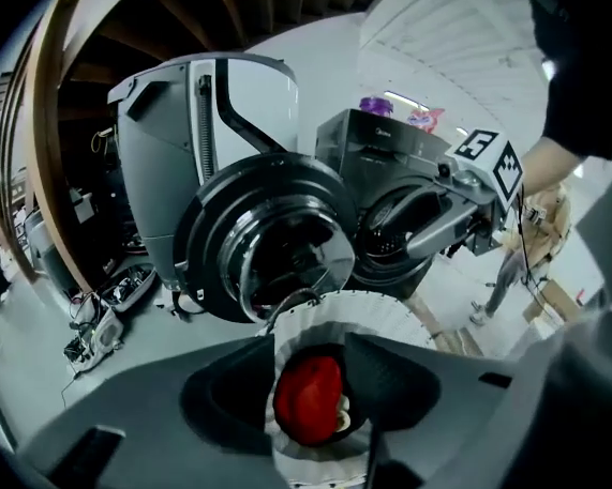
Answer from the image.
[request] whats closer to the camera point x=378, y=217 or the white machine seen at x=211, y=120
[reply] the white machine seen at x=211, y=120
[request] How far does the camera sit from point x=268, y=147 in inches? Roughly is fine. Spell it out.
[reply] nineteen inches
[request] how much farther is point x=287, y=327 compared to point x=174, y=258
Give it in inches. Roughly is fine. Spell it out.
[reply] three inches
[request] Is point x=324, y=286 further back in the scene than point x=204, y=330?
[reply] no
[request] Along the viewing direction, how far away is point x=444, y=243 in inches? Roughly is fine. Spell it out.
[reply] six inches
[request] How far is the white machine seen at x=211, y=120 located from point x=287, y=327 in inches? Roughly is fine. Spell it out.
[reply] twenty-four inches
